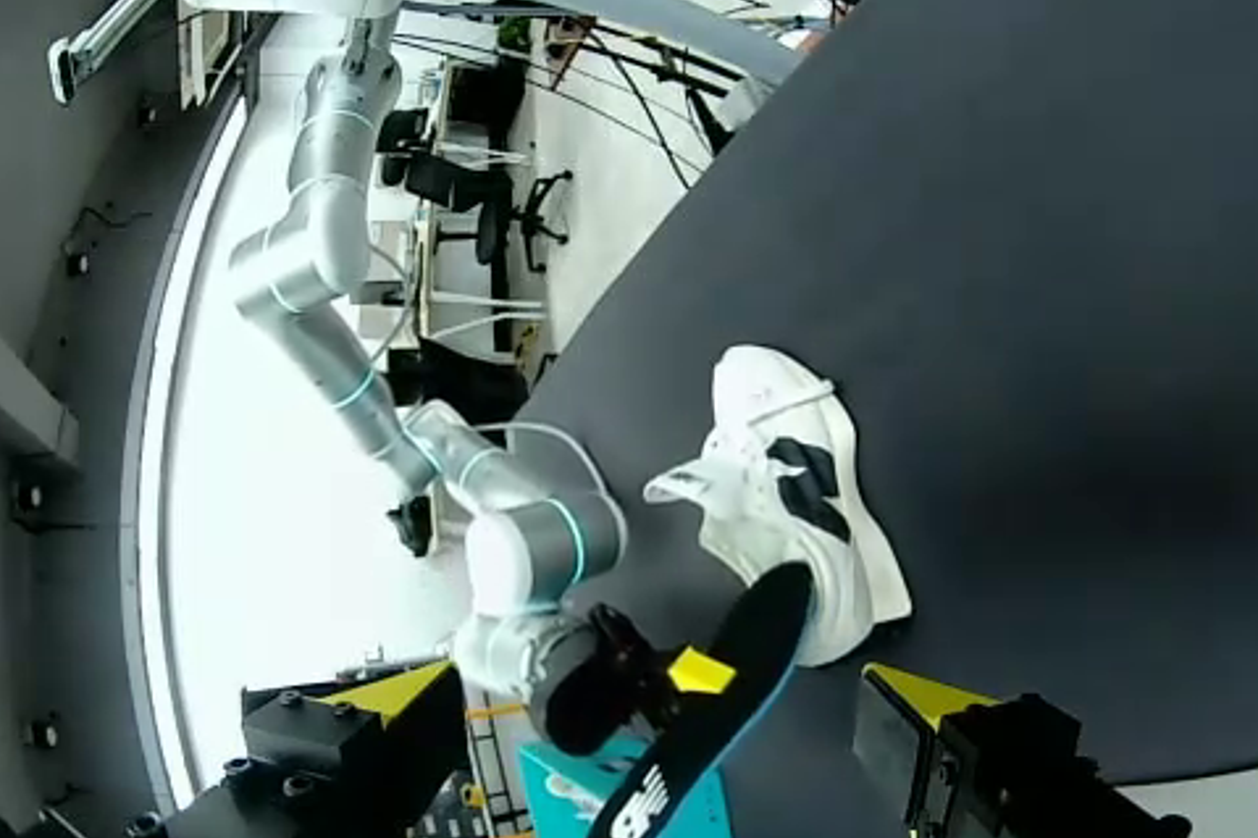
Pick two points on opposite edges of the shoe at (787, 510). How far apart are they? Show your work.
Actual span ≈ 13.8 cm
Edges: (729, 565), (854, 449)
Apparent span = √((854 − 729)² + (565 − 449)²) = 171 px
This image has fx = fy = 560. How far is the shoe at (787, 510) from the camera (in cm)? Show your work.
Depth = focal length × actual span / apparent span = 560 × 13.8 / 171 = 45.2 cm
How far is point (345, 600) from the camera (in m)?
2.869
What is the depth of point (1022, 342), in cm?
30.8
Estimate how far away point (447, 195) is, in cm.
270.3
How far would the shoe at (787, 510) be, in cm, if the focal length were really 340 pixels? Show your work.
Depth = focal length × actual span / apparent span = 340 × 13.8 / 171 = 27.4 cm
